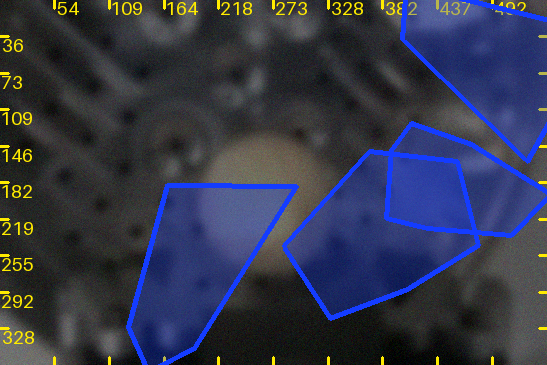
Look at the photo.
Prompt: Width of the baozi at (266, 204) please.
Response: 72mm

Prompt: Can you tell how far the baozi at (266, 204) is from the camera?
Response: 269mm

